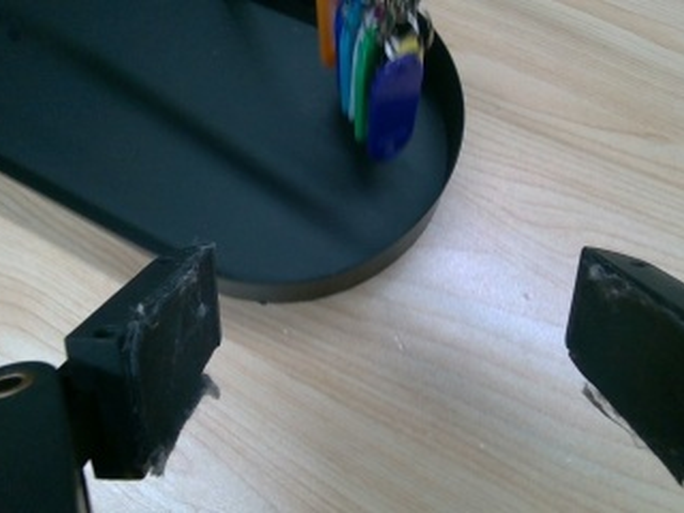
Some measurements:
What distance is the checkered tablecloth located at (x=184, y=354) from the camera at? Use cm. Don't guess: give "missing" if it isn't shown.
missing

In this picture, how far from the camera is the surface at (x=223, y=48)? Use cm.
23.7

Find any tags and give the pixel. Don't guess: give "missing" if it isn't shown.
(x=372, y=65)

